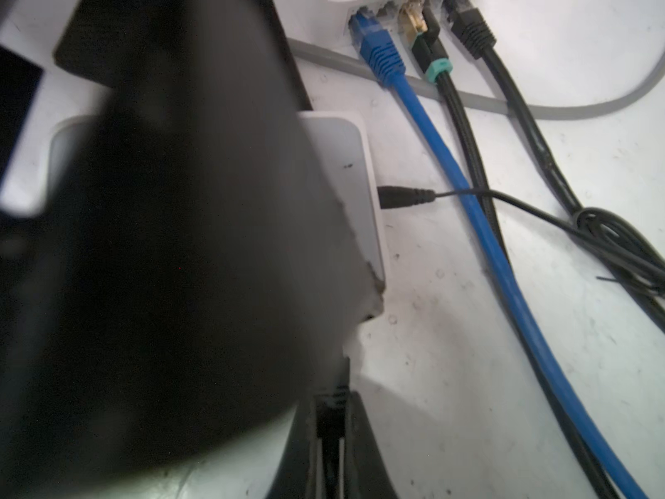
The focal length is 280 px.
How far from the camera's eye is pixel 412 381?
0.355 ft

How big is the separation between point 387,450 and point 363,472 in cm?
4.4

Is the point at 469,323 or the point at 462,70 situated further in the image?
the point at 462,70

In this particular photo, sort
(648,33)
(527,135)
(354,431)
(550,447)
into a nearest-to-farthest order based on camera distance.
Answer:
(354,431) → (550,447) → (527,135) → (648,33)

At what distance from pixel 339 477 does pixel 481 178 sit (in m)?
0.121

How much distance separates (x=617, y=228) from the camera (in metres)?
0.134

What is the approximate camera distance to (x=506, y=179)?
14.1 cm

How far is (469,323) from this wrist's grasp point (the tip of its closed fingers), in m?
0.066

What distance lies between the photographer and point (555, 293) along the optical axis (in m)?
0.129

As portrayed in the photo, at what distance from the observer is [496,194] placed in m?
0.135

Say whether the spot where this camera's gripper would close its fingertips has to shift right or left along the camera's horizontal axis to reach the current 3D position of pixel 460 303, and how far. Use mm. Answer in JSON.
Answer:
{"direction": "right", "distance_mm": 56}

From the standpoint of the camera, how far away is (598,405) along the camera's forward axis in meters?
0.119

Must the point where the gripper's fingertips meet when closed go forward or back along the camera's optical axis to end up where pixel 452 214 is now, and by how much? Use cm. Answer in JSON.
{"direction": "forward", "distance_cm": 3.5}

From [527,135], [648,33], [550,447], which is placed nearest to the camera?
[550,447]

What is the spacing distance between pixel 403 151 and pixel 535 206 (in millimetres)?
72

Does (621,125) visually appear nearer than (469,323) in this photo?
No

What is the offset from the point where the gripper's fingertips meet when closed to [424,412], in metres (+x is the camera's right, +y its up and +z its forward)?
(0.036, -0.008, 0.011)

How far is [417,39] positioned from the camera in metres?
0.137

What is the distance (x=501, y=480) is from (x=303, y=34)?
202 millimetres

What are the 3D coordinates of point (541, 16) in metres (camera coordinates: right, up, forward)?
(0.136, 0.141, 0.180)

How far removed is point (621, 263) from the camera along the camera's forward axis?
0.128 m

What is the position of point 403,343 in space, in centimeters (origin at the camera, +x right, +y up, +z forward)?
(2.8, -3.4, 11.1)

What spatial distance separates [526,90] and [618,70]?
0.080 m

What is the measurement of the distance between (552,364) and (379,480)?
8.4cm

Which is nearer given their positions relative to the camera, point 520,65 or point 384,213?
point 384,213

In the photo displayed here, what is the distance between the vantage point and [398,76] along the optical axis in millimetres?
128

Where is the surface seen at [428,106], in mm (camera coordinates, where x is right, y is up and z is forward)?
(49, 69, 144)
